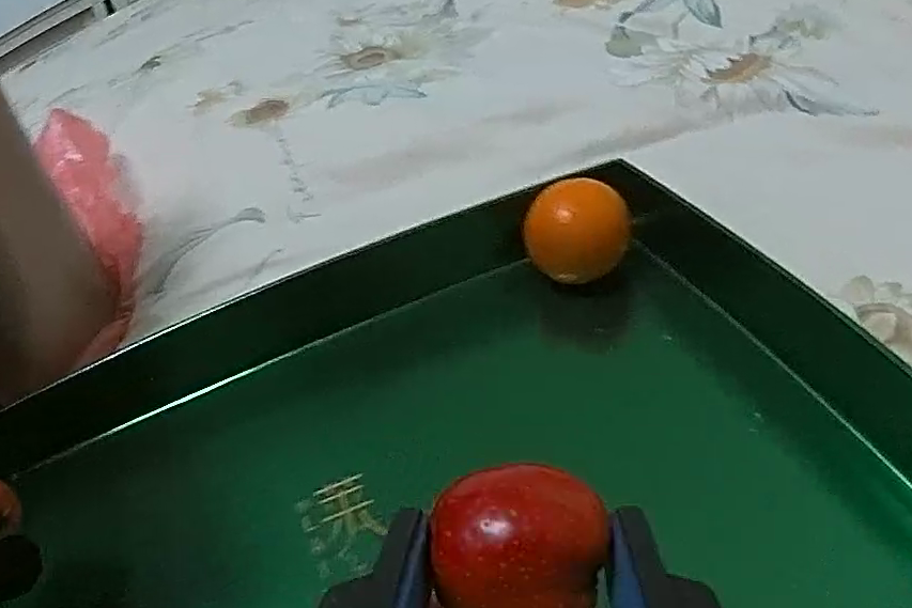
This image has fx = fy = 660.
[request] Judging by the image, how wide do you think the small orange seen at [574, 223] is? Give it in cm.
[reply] ~3.9 cm.
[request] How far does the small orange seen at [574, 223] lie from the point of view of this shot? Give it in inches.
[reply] ~9.1 in.
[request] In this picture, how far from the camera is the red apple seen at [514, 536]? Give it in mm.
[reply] ~103 mm.
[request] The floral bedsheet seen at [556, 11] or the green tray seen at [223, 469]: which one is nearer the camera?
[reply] The green tray.
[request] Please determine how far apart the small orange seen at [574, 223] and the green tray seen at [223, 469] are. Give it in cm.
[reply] ~15.0 cm.
